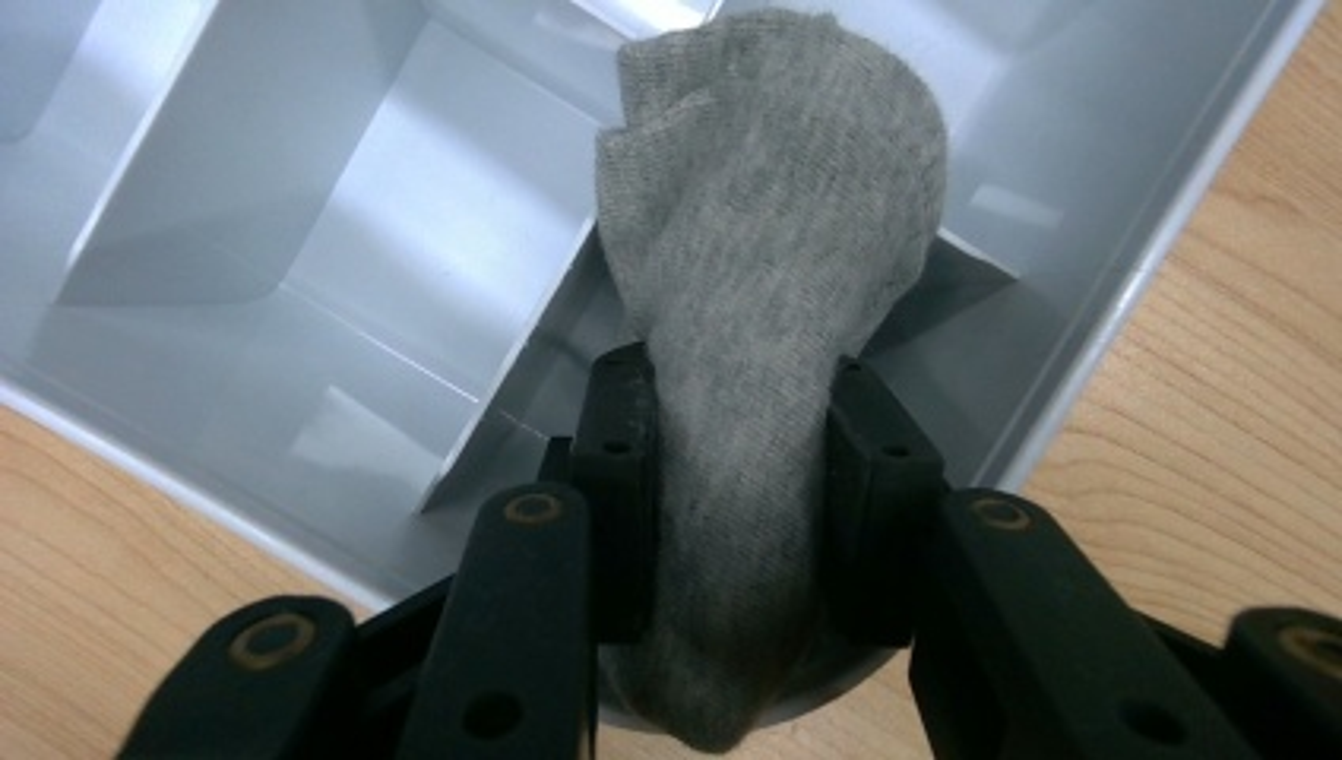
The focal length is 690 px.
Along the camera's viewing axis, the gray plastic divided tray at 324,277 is 15.3 cm out.
